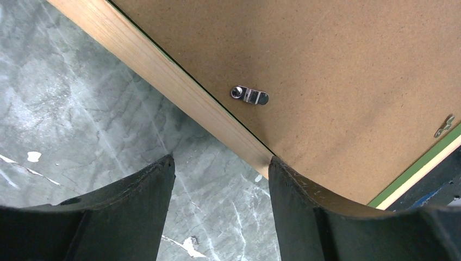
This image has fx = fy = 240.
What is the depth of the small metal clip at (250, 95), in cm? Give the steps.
Actual size ≈ 2.2 cm
Endpoints: (231, 90), (268, 100)
Apparent size = √((268 − 231)² + (100 − 90)²) = 38 px
Distance from the camera = focal length × actual size / apparent size = 240 × 2.2 / 38 = 13.9 cm
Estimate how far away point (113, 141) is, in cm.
13.5
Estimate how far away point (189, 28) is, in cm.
10.7
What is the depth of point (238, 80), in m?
0.126
